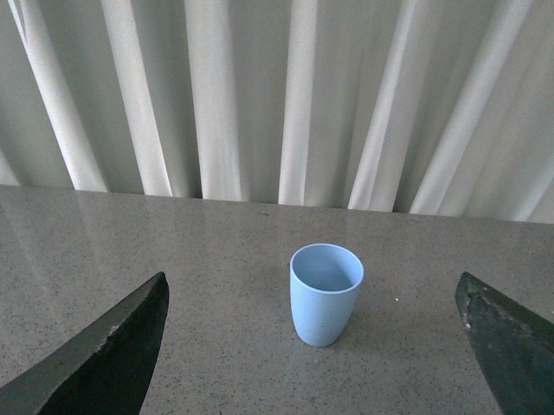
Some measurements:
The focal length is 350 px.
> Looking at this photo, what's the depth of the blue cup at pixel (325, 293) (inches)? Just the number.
13.2
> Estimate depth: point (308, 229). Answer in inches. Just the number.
23.9
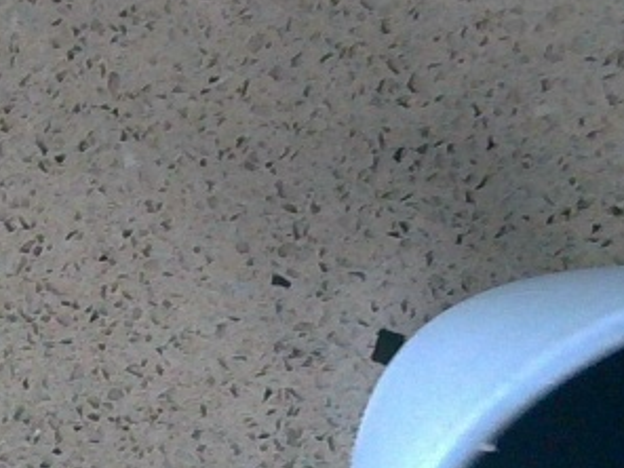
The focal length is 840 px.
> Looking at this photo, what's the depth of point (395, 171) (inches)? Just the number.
7.0
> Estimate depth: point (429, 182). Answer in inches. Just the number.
7.0
